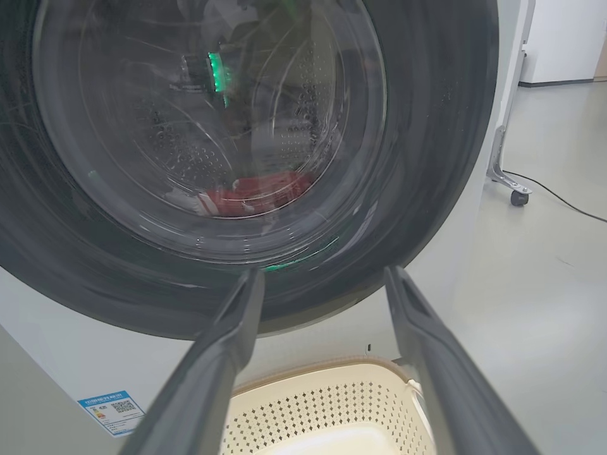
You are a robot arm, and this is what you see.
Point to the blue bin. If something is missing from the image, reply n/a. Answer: n/a
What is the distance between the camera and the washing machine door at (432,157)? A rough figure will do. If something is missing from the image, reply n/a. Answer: 11in
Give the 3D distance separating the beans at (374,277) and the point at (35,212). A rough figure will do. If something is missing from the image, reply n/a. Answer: n/a
